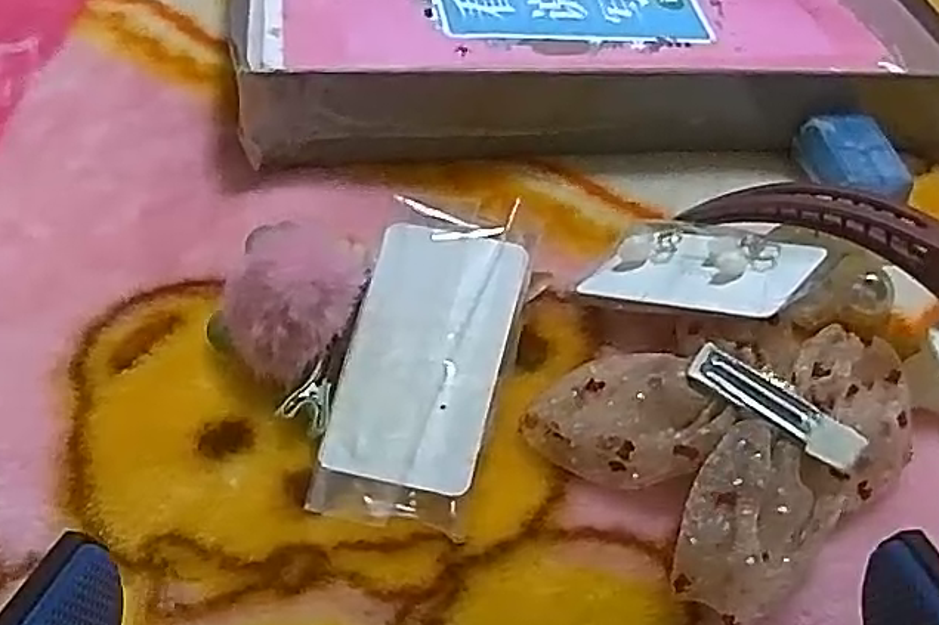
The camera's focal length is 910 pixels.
> Going by the picture, should the fluffy pink clip be shifted left or right to make it more off-centre? Answer in JSON.
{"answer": "left"}
> Which half of the photo should I crop off to remove the fluffy pink clip, left or right? Answer in JSON.
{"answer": "left"}
